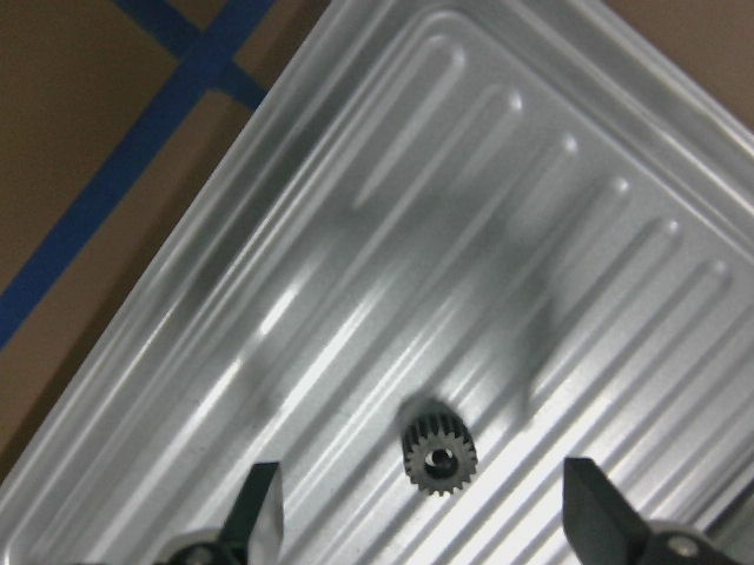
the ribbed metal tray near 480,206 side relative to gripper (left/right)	right
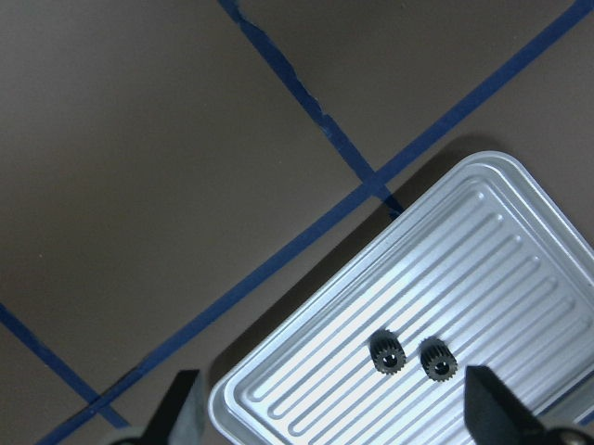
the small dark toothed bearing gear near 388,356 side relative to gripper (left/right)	right
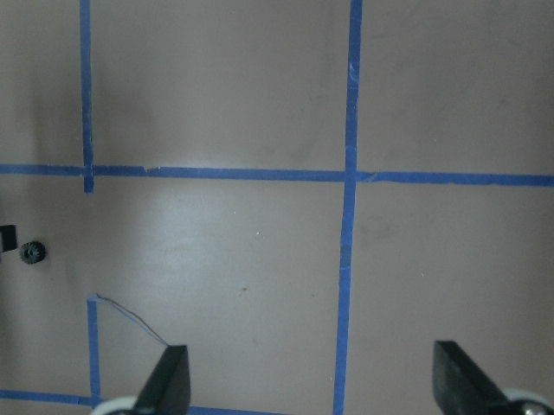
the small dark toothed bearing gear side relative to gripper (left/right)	left
